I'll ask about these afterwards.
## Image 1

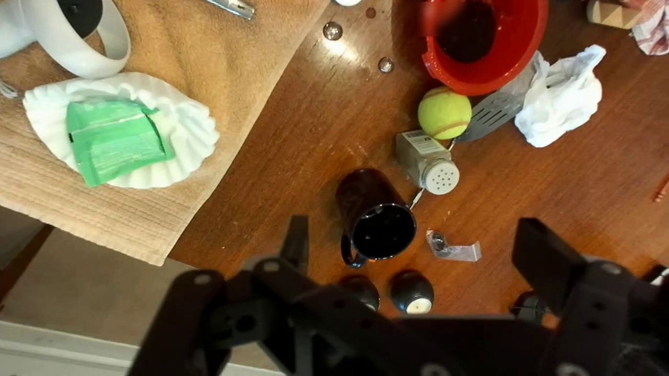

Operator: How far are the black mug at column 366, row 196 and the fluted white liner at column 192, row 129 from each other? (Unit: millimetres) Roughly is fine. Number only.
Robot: 212
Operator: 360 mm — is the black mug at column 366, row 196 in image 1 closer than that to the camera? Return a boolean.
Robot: False
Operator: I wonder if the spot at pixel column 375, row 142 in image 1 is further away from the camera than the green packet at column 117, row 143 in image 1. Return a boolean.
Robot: True
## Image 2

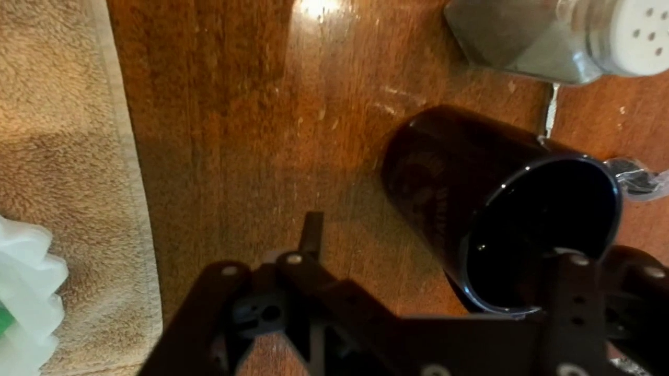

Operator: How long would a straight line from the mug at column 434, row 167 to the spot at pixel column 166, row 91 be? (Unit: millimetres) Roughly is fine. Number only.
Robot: 141
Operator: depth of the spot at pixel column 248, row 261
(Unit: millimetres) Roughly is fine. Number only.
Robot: 245
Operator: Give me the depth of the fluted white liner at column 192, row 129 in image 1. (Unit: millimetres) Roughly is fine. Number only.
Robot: 424
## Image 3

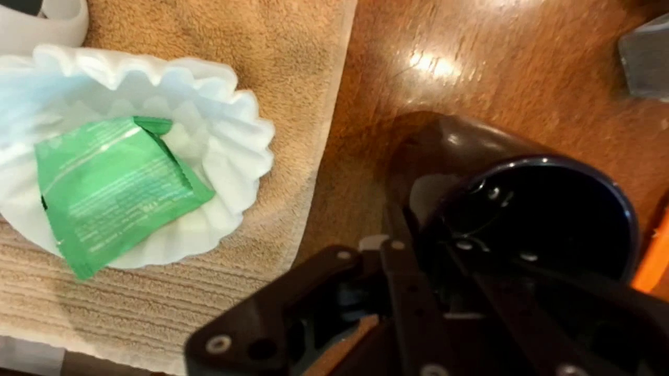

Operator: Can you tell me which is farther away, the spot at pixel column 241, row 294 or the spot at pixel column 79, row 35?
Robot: spot at pixel column 241, row 294
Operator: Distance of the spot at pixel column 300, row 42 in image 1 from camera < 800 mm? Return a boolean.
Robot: True
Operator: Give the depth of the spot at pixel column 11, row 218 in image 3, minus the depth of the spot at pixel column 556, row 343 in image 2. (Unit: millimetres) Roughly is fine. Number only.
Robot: 154
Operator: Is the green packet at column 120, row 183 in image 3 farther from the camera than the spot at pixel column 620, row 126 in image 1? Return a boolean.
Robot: False
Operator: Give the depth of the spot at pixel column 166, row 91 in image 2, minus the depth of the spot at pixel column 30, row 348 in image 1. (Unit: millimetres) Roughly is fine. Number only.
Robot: -1185
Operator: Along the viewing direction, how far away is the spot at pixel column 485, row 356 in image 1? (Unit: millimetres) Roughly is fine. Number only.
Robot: 83
